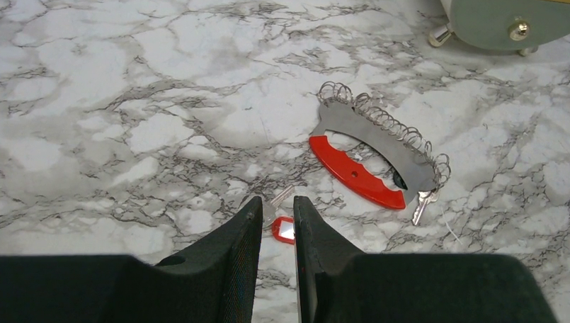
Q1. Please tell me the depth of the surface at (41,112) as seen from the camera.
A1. 28.8 cm.

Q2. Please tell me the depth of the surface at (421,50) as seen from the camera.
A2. 41.8 cm.

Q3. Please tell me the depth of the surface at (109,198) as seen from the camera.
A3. 26.3 cm.

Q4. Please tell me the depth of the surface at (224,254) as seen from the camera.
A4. 7.8 cm.

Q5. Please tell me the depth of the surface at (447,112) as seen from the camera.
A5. 37.3 cm.

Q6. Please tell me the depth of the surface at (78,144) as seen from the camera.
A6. 28.0 cm.

